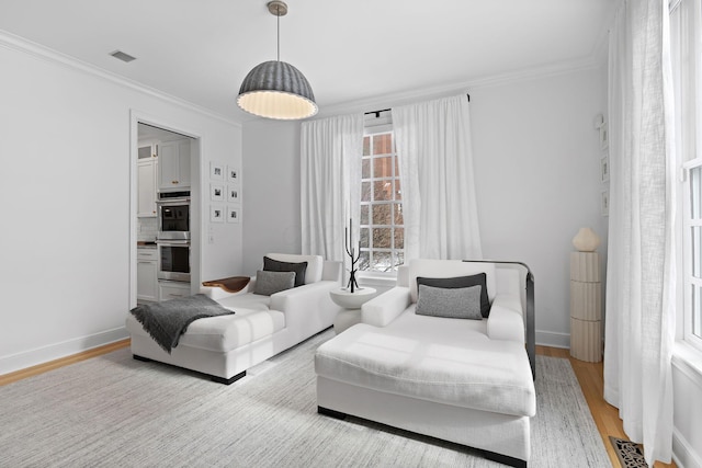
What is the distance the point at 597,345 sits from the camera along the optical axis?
3.01m

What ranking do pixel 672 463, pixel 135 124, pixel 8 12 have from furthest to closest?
pixel 135 124 > pixel 8 12 > pixel 672 463

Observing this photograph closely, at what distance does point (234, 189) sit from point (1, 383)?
314cm

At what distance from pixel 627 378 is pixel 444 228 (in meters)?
2.10

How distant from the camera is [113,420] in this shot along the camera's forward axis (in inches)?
85.4

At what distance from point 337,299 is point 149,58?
2768 millimetres

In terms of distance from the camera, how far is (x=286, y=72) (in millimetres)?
2281

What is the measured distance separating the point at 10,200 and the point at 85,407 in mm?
1852

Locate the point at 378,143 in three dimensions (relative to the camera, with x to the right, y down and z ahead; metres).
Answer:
(0.35, -1.12, 4.45)

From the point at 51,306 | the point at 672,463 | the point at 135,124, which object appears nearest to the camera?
the point at 672,463

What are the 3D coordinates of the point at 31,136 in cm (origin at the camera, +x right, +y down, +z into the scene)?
(-273, -83, 308)

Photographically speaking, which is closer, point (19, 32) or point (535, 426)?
point (535, 426)

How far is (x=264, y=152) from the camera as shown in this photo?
5.10m

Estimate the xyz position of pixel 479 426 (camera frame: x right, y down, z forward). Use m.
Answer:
(0.64, 0.95, 1.78)

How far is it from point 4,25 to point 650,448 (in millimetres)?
4920

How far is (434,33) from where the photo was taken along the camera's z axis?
2873mm

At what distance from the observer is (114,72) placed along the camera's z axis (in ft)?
11.8

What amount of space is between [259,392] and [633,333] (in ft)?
7.57

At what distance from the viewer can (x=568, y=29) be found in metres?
2.82

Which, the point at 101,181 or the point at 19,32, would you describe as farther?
the point at 101,181

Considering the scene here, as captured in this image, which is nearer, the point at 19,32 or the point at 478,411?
the point at 478,411

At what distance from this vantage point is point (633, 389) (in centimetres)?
189

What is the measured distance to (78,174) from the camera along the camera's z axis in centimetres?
340
